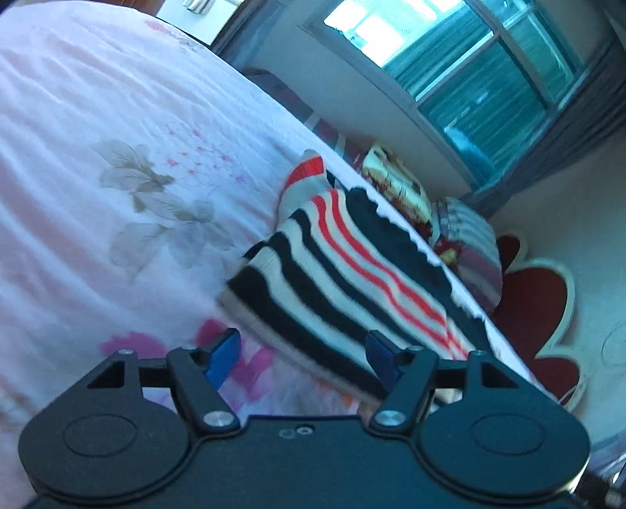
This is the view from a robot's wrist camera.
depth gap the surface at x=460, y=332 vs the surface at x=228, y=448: 12.2 inches.
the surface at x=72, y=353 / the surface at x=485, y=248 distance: 65.7 inches.
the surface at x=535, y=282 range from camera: 53.5 inches.
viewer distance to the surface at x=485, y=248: 53.6 inches.
